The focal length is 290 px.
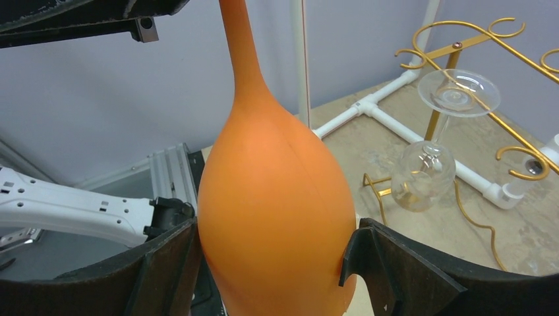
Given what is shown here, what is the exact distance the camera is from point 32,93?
508mm

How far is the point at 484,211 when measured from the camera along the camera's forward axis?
53.6 centimetres

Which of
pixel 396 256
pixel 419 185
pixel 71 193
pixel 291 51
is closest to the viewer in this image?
pixel 396 256

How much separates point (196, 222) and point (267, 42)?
570mm

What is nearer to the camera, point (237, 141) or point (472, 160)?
point (237, 141)

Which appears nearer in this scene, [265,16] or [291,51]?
[265,16]

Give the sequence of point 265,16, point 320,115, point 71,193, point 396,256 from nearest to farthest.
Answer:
point 396,256
point 71,193
point 265,16
point 320,115

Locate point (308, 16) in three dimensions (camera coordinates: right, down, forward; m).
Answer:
(0.051, -0.312, 0.609)

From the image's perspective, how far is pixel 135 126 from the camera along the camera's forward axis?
25.07 inches

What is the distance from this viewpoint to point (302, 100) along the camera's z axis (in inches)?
22.13

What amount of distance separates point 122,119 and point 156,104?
0.080m

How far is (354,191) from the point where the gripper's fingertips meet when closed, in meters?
0.471

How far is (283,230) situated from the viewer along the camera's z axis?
3.97 inches

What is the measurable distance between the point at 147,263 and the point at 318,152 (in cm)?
6.9

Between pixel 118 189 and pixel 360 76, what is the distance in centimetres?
68.4

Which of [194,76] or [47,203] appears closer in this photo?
[47,203]

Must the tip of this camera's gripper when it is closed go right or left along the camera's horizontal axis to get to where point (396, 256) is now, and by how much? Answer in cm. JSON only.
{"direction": "right", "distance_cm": 3.9}

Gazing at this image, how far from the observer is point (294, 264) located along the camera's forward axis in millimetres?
104

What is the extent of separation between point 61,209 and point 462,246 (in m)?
0.621

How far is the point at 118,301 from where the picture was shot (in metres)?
0.068

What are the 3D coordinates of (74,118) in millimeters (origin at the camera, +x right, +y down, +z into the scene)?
(-425, -87, 571)

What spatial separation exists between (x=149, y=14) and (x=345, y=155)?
558mm

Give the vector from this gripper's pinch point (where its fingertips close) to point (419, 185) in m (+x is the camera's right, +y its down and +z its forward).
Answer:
(0.164, 0.002, 0.195)

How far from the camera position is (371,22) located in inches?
26.63

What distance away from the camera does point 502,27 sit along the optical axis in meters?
0.614

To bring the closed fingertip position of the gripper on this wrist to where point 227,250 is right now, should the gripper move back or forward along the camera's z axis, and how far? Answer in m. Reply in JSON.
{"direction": "back", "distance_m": 0.043}

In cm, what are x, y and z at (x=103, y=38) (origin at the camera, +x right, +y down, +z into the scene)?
(-31.3, -21.3, 48.9)
